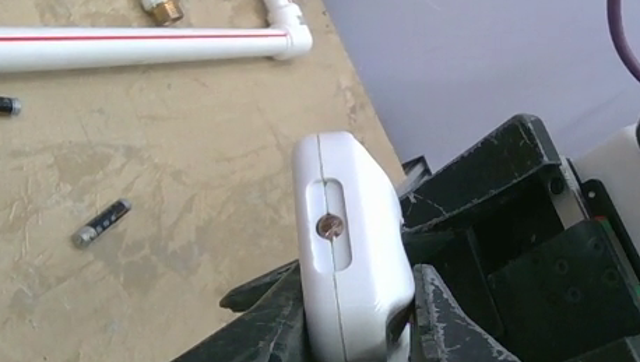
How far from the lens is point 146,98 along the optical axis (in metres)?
0.44

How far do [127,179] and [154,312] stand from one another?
0.09 meters

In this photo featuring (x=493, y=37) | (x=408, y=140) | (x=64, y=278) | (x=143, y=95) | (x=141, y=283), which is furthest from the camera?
(x=408, y=140)

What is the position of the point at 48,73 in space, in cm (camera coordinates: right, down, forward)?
(-16.2, -6.5, 38.5)

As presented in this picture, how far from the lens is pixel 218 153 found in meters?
0.49

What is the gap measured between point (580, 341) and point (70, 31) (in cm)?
32.8

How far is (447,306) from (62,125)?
327mm

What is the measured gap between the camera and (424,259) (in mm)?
232

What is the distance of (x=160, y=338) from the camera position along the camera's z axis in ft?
1.26

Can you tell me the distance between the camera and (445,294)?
0.12m

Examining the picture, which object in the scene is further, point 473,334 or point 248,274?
point 248,274

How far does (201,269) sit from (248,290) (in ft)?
0.75

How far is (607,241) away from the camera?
0.18 m

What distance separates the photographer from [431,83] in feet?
2.49

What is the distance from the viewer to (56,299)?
341 millimetres

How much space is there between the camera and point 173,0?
467 mm

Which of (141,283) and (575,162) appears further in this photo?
(141,283)

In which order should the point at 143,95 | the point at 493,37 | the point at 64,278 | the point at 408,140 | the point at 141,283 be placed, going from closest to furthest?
1. the point at 64,278
2. the point at 141,283
3. the point at 143,95
4. the point at 493,37
5. the point at 408,140

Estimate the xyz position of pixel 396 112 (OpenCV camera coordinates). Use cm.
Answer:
(10.3, -9.1, 79.2)

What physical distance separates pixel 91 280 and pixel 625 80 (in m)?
0.59

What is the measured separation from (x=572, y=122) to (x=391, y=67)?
0.24 metres

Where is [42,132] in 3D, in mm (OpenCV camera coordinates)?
(-158, -28, 369)

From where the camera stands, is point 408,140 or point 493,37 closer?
point 493,37
